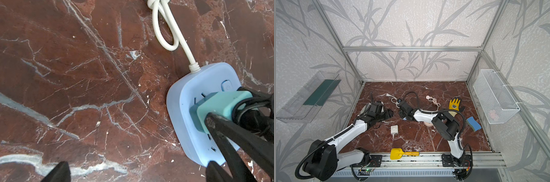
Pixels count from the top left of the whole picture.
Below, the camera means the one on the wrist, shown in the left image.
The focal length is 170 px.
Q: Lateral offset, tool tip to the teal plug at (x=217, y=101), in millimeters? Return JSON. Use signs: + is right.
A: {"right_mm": 74}
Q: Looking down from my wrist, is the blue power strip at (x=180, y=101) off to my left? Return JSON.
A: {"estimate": false}
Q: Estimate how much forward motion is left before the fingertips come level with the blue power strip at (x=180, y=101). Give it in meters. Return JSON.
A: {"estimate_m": 0.087}
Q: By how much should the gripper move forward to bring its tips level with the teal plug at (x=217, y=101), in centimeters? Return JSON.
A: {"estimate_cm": 6.9}
